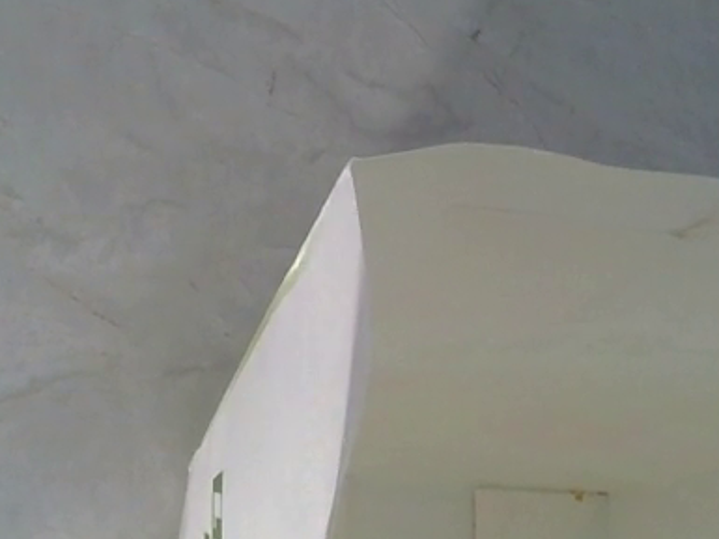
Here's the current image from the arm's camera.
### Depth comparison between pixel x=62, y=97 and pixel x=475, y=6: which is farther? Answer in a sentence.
I think pixel x=475, y=6.

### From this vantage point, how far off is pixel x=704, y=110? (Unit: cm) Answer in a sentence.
It's roughly 42.5 centimeters from the lens.

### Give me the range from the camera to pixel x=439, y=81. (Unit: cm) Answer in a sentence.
Pixel x=439, y=81 sits about 39.2 centimeters away.

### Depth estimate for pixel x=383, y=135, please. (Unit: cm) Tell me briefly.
Approximately 37.9 centimeters.

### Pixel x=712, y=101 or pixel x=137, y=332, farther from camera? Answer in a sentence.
That would be pixel x=712, y=101.

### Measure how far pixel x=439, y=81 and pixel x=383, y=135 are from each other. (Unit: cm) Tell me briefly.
Best guess: 4.4 centimeters.

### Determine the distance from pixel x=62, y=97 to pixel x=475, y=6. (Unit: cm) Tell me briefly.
21.9 centimeters

